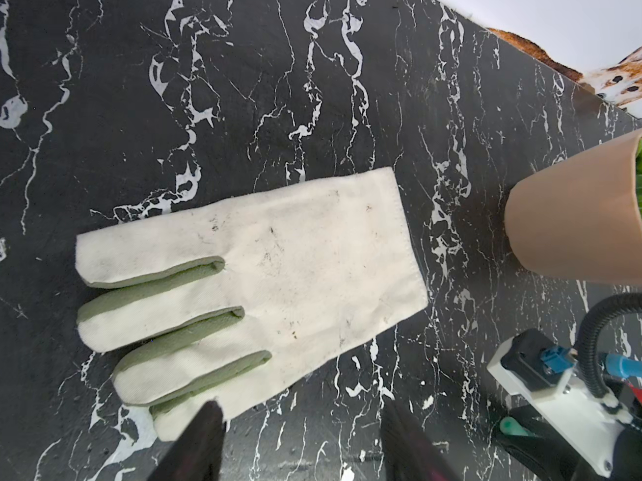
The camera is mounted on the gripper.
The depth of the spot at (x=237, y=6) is 264 millimetres.
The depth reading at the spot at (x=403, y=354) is 301 millimetres.
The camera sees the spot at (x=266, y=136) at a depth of 263 millimetres.
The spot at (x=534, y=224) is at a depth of 350 millimetres.
